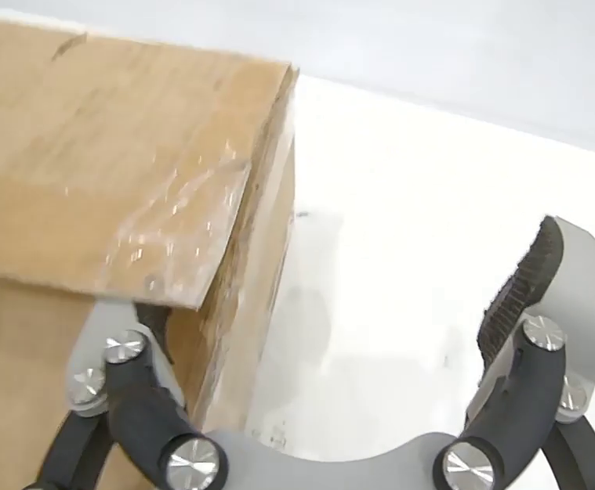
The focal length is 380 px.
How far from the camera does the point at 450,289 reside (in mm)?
284

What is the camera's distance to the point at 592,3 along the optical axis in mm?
1331

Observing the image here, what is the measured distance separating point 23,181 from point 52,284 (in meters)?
0.041

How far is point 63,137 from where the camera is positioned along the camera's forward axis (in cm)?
13.9

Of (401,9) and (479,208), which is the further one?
(401,9)

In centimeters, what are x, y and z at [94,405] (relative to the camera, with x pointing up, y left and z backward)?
(-3.3, 4.3, -8.6)

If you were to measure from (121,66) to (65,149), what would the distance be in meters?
0.045

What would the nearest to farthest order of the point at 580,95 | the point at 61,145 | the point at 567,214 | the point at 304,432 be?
the point at 61,145 < the point at 304,432 < the point at 567,214 < the point at 580,95

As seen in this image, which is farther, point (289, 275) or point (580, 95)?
point (580, 95)

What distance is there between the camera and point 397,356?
10.56 inches

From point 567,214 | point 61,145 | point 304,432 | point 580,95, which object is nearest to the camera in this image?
point 61,145

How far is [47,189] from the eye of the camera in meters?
0.130

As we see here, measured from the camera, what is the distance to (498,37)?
4.101 feet

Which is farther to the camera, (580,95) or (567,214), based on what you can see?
(580,95)

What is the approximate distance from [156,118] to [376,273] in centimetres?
19.7

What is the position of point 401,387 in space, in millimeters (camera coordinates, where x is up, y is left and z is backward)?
(-100, -69, -261)

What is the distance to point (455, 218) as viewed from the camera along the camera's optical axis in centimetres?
30.5

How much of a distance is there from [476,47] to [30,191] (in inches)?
59.02

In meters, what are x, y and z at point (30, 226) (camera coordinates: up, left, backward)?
(0.006, 0.083, -0.124)

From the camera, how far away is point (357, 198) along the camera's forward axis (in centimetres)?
31.3

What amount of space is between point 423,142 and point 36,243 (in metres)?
0.302

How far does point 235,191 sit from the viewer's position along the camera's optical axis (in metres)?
0.130

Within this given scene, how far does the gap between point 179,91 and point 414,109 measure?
0.860 ft
